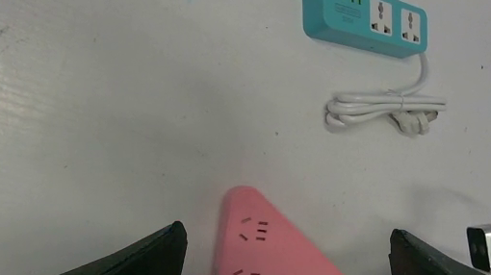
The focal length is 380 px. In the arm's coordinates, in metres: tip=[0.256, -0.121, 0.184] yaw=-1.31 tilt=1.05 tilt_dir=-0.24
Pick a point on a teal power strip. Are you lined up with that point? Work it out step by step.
Teal power strip: at (345, 12)
Where the gripper would land if lowered straight down: (149, 210)
Error right in the image ≈ 0.165 m
Error up in the image ≈ 0.183 m
Image right, in the arm's axes = (cos(yaw), sin(yaw)) = (cos(-1.31), sin(-1.31)) = (0.258, -0.966)
Image up, in the arm's axes = (-sin(yaw), cos(yaw)) = (0.966, 0.258)
Move = error right × image right + error up × image up = 0.165 × (0.258, -0.966) + 0.183 × (0.966, 0.258) = (0.219, -0.112) m
Goal = tip + move = (0.256, -0.121) + (0.219, -0.112) = (0.475, -0.233) m
Length of the move = √(0.219² + (-0.112)²) = 0.246 m
Lined up (within 0.02 m)? 0.246 ≥ 0.02, so no
